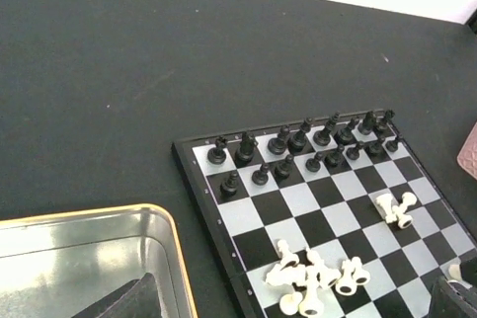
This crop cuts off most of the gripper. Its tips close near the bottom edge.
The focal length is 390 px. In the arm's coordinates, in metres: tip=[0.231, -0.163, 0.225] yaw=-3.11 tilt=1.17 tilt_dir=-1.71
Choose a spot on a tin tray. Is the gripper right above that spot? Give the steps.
Tin tray: at (45, 267)
Spot straight below the gripper: below the image
Error right in the image ≈ -0.109 m
Error up in the image ≈ 0.082 m
Image right, in the arm's axes = (cos(yaw), sin(yaw)) = (cos(-3.11), sin(-3.11)) = (-1.000, -0.032)
Image up, in the arm's axes = (-sin(yaw), cos(yaw)) = (0.032, -1.000)
Move = error right · image right + error up · image up = -0.109 · (-1.000, -0.032) + 0.082 · (0.032, -1.000) = (0.112, -0.079) m
New position = tip + move = (0.231, -0.163) + (0.112, -0.079) = (0.343, -0.242) m
Length of the move = √(0.112² + (-0.079)²) = 0.137 m
Lined up (within 0.02 m)? 0.137 ≥ 0.02, so no
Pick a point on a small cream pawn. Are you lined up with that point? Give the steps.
Small cream pawn: at (288, 303)
Spot straight below the gripper: below the image
Error right in the image ≈ 0.068 m
Error up in the image ≈ 0.073 m
Image right, in the arm's axes = (cos(yaw), sin(yaw)) = (cos(-3.11), sin(-3.11)) = (-1.000, -0.032)
Image up, in the arm's axes = (-sin(yaw), cos(yaw)) = (0.032, -1.000)
Move = error right · image right + error up · image up = 0.068 · (-1.000, -0.032) + 0.073 · (0.032, -1.000) = (-0.066, -0.075) m
New position = tip + move = (0.231, -0.163) + (-0.066, -0.075) = (0.165, -0.238) m
Length of the move = √((-0.066)² + (-0.075)²) = 0.100 m
Lined up (within 0.02 m)? 0.100 ≥ 0.02, so no
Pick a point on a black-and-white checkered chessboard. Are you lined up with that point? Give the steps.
Black-and-white checkered chessboard: at (324, 210)
Spot straight below the gripper: below the image
Error right in the image ≈ 0.104 m
Error up in the image ≈ 0.171 m
Image right, in the arm's axes = (cos(yaw), sin(yaw)) = (cos(-3.11), sin(-3.11)) = (-1.000, -0.032)
Image up, in the arm's axes = (-sin(yaw), cos(yaw)) = (0.032, -1.000)
Move = error right · image right + error up · image up = 0.104 · (-1.000, -0.032) + 0.171 · (0.032, -1.000) = (-0.099, -0.174) m
New position = tip + move = (0.231, -0.163) + (-0.099, -0.174) = (0.132, -0.337) m
Length of the move = √((-0.099)² + (-0.174)²) = 0.200 m
Lined up (within 0.02 m)? 0.200 ≥ 0.02, so no
